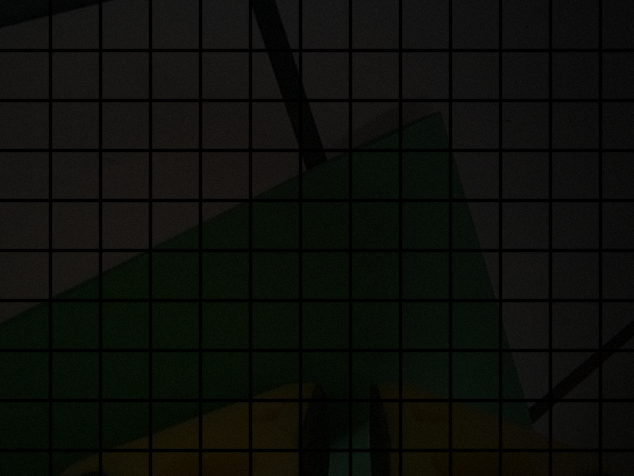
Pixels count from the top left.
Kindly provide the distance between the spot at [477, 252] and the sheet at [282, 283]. 0.040 m
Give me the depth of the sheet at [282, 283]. 0.089 m
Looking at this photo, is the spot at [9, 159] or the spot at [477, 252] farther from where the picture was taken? the spot at [477, 252]
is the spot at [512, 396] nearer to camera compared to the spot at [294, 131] nope
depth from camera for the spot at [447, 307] 0.106 m
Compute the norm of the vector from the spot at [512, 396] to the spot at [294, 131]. 0.070 m
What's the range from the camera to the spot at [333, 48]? 0.090 m
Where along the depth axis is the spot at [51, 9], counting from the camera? 0.070 m
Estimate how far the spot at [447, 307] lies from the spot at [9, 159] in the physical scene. 0.073 m
